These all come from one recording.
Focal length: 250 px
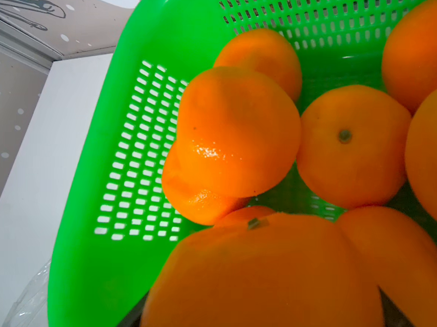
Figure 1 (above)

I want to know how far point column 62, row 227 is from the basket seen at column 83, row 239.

Approximately 1.5 cm.

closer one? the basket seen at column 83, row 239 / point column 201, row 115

I'd say point column 201, row 115.

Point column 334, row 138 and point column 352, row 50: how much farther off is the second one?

5.2 cm.

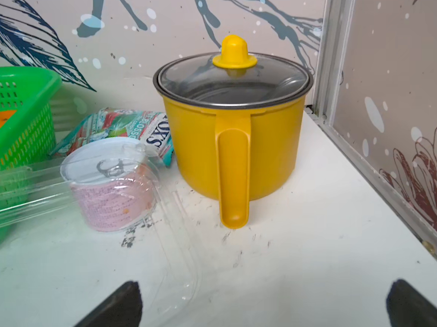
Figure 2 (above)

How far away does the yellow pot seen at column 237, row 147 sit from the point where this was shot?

Looks like 20.2 cm.

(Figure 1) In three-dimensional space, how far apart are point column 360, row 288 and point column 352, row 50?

I'd say 18.6 cm.

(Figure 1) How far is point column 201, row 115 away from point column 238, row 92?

That's roughly 2.2 cm.

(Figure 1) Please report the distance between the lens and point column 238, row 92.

Around 13.1 cm.

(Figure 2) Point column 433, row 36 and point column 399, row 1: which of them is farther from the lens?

The more distant is point column 399, row 1.

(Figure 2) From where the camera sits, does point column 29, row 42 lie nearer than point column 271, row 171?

no

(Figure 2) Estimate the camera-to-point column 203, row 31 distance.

Depth: 43.7 cm.

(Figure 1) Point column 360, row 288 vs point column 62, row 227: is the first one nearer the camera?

yes

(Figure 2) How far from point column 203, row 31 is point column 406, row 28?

Roughly 31.4 cm in a straight line.

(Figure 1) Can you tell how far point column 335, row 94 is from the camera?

Estimated at 14.3 cm.

